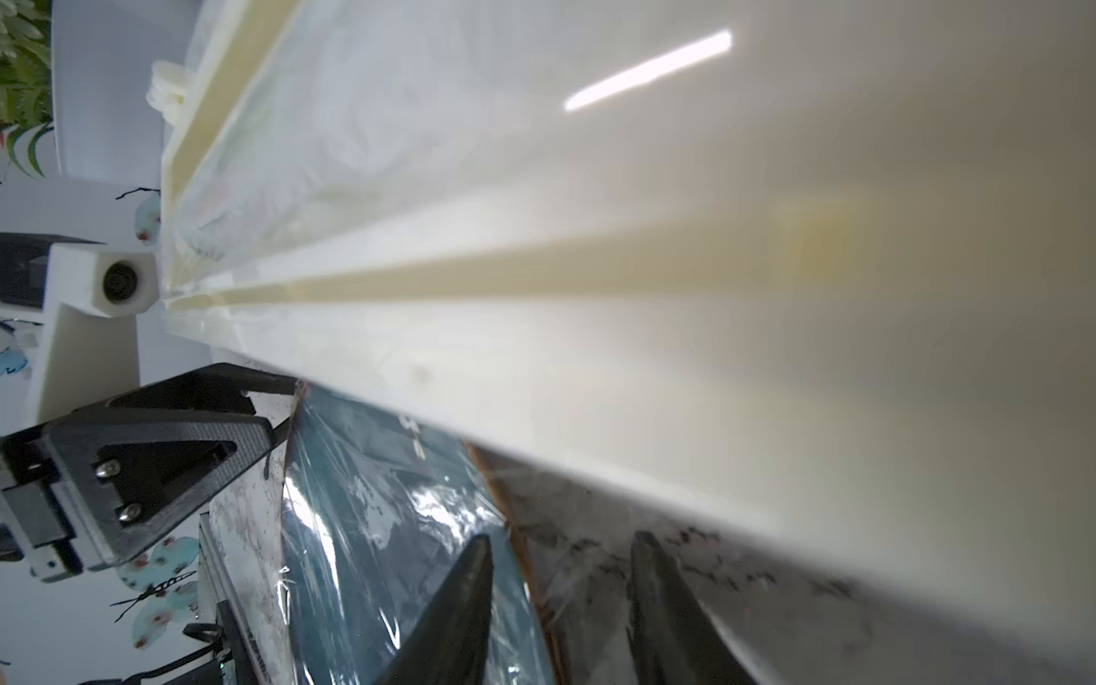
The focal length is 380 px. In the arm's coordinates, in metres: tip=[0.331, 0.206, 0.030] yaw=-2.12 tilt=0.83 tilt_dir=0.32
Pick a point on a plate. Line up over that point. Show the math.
Plate: pixel (379, 504)
Where the gripper would land: (601, 528)
Offset right in the picture ≈ -0.102 m
Offset up in the picture ≈ -0.014 m, ignoring height (the point only appears above the landing spot because of the viewpoint)
Picture right, in the arm's axes = (cos(yaw), sin(yaw)) = (cos(-2.12), sin(-2.12)) = (-0.522, -0.853)
Picture up, in the arm's axes = (-sin(yaw), cos(yaw)) = (0.853, -0.522)
Move = offset right * picture right + offset up * picture up = -0.102 * (-0.522, -0.853) + (-0.014) * (0.853, -0.522) = (0.041, 0.094) m
Target = tip + move = (0.331, 0.206) + (0.041, 0.094) = (0.372, 0.300) m
Length of the move = sqrt(0.041^2 + 0.094^2) = 0.103 m
Lined up already (within 0.02 m)? 0.103 >= 0.02, so no
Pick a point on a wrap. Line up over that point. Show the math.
Wrap: pixel (569, 587)
Where the gripper would land: (601, 528)
Offset right in the picture ≈ -0.013 m
Offset up in the picture ≈ -0.022 m
Picture right, in the arm's axes = (cos(yaw), sin(yaw)) = (cos(-2.12), sin(-2.12)) = (-0.522, -0.853)
Picture up, in the arm's axes = (-sin(yaw), cos(yaw)) = (0.853, -0.522)
Move = offset right * picture right + offset up * picture up = -0.013 * (-0.522, -0.853) + (-0.022) * (0.853, -0.522) = (-0.012, 0.023) m
Target = tip + move = (0.331, 0.206) + (-0.012, 0.023) = (0.319, 0.229) m
Length of the move = sqrt((-0.012)^2 + 0.023^2) = 0.026 m
Lined up already (within 0.02 m)? 0.026 >= 0.02, so no
